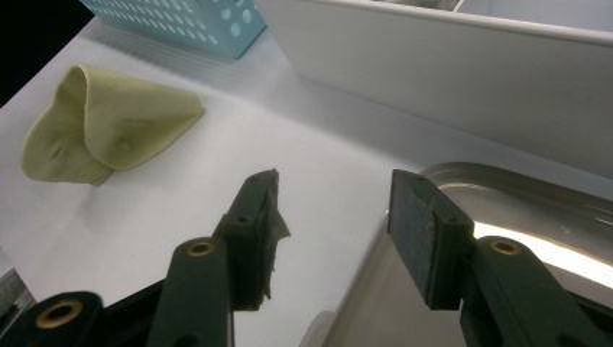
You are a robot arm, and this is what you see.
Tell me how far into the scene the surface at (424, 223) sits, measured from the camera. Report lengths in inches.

I'd estimate 3.1 in.

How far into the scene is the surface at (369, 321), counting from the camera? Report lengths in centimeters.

About 14.1 cm.

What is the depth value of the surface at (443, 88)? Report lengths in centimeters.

Around 14.5 cm.

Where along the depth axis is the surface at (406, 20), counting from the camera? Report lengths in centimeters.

Around 11.9 cm.

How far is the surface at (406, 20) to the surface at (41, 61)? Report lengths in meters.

Best guess: 0.507 m.

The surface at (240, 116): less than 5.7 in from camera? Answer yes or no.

no

